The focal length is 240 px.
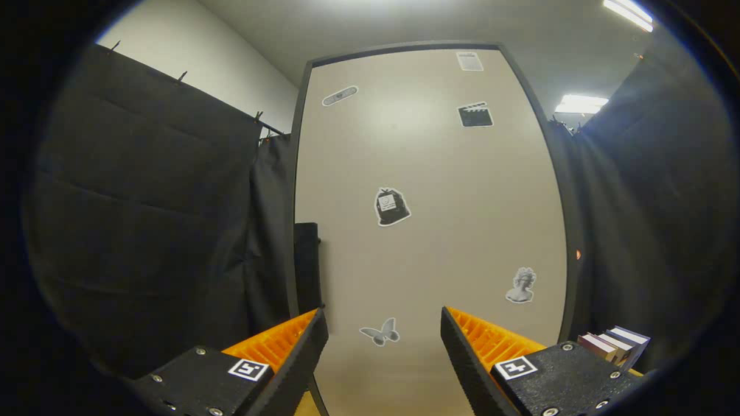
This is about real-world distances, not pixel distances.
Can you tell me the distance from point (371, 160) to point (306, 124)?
0.147 metres

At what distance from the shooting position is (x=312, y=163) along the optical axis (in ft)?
1.138

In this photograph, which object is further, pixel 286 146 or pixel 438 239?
pixel 286 146

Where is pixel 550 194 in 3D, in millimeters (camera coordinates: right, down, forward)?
(226, -19, 233)

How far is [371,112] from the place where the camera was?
33.4cm

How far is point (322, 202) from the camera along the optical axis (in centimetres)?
32.8

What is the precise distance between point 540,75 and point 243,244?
10.579ft

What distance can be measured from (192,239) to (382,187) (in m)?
0.979

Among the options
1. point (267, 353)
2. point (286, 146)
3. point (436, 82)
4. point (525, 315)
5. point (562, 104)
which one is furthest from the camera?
point (562, 104)

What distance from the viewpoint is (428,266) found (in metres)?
0.270

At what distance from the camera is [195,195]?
88.7cm

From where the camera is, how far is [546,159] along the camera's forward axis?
0.784 ft

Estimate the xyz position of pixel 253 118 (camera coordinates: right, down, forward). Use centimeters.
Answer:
(-78.1, -66.5, 133.4)

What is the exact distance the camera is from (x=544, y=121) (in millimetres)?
243

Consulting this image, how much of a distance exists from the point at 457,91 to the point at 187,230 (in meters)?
1.118

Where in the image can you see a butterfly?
(382, 335)

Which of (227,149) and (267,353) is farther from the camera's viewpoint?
(227,149)

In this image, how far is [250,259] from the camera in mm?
1003
